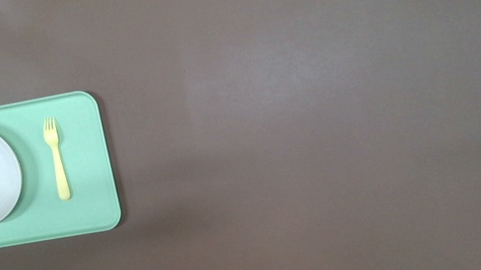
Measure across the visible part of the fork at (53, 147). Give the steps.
True size ≈ 15.7 cm
Opposite edges: (47, 117), (64, 199)
Apparent size = √((64 − 47)² + (199 − 117)²) = 84 px
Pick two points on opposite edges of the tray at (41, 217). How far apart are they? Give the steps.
True size ≈ 26.8 cm
Opposite edges: (12, 103), (35, 241)
Apparent size = √((35 − 12)² + (241 − 103)²) = 140 px
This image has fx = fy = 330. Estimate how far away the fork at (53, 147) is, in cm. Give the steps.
Distance = focal length × true size ÷ apparent size = 330 × 15.7 ÷ 84 = 61.7 cm
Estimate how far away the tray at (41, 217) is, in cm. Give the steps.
Distance = focal length × true size ÷ apparent size = 330 × 26.8 ÷ 140 = 63.2 cm
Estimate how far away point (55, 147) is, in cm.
60.5
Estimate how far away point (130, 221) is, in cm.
62.5
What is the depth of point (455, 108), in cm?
57.5
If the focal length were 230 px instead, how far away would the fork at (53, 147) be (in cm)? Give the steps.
Distance = focal length × true size ÷ apparent size = 230 × 15.7 ÷ 84 = 43.0 cm
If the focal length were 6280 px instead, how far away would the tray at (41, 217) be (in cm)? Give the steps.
Distance = focal length × true size ÷ apparent size = 6280 × 26.8 ÷ 140 = 1202.2 cm
